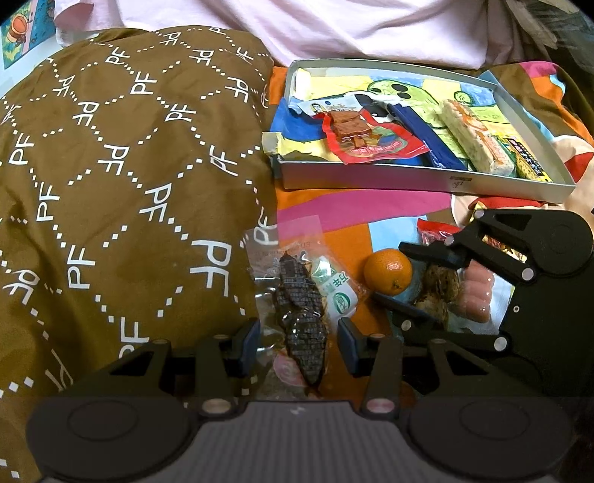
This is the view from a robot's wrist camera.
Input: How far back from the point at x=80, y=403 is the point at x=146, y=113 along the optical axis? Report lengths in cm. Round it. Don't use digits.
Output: seventeen centimetres
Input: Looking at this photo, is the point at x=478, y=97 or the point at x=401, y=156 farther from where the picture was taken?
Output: the point at x=478, y=97
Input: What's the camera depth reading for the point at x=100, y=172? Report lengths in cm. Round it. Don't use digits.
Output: eighteen centimetres
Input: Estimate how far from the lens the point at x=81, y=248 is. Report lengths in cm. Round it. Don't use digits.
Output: sixteen centimetres
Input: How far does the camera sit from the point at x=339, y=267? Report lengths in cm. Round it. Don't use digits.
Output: nineteen centimetres
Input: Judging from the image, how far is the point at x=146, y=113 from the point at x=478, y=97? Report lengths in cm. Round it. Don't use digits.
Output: forty-seven centimetres
